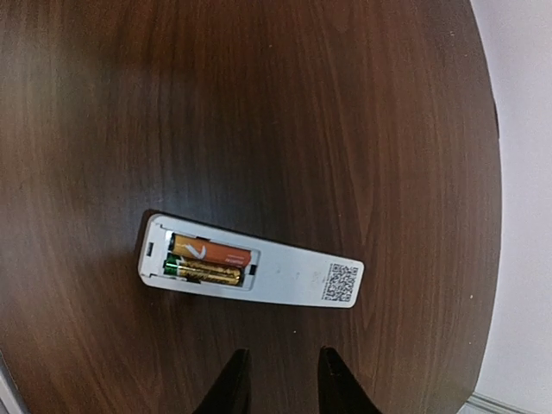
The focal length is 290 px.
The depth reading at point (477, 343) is 44.5cm.
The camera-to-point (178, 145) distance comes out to 15.3cm.
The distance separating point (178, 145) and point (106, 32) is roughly 8.2cm.
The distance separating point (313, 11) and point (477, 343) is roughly 61.6cm.
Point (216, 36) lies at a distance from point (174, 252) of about 13.1cm.
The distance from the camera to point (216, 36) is 16.0cm.
